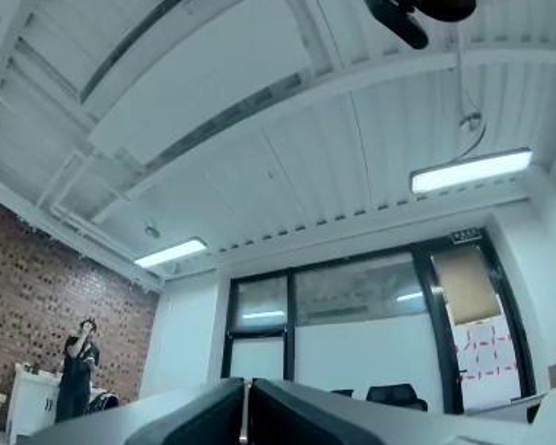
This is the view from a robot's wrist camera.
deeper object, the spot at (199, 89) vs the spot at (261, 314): spot at (261, 314)
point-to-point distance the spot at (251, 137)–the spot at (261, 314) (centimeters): 212
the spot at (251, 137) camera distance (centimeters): 184
